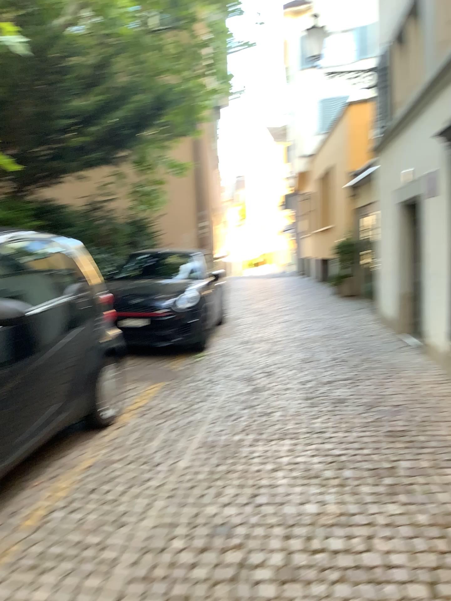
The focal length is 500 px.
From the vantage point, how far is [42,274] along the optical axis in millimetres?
3635

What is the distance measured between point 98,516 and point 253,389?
2.41 m

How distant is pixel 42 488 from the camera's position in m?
2.93

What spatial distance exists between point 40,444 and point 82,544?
1137mm

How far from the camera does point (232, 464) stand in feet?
10.3

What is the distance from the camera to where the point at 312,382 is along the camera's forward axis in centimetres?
492

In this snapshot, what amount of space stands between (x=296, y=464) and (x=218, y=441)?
68 centimetres

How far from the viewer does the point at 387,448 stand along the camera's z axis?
3227mm

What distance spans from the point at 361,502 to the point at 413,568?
0.52 metres

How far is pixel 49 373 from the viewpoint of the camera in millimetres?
3117

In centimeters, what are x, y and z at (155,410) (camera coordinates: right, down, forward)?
(-60, 101, 432)

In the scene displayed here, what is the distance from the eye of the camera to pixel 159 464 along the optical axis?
323 centimetres

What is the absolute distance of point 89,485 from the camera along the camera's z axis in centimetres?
296

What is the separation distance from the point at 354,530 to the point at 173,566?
0.84 meters

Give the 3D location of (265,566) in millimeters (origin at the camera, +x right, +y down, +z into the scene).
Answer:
(174, 1156, 2125)

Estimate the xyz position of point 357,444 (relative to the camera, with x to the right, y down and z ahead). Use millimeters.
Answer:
(884, 1000, 3338)

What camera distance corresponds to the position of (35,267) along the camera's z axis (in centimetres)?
362
